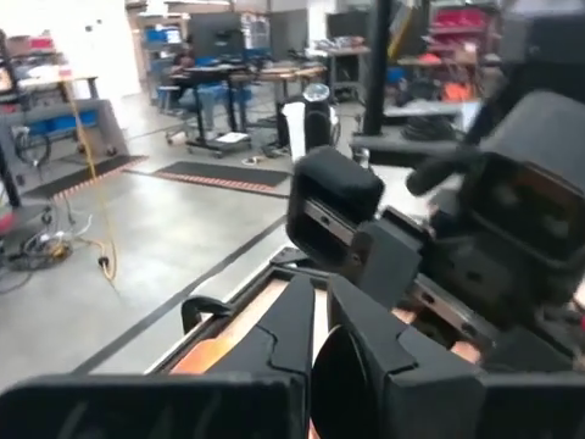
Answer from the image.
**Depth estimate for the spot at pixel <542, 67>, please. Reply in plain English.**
From the viewpoint of this photo, the spot at pixel <542, 67> is 0.17 metres away.

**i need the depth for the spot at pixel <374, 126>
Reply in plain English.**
The camera's distance to the spot at pixel <374, 126> comes out to 0.98 metres.

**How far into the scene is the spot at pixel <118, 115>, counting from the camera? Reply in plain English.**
The camera's distance to the spot at pixel <118, 115> comes out to 5.04 metres.

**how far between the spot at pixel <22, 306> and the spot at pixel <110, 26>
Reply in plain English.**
Taking depth into account, the spot at pixel <22, 306> and the spot at pixel <110, 26> are 4.18 metres apart.

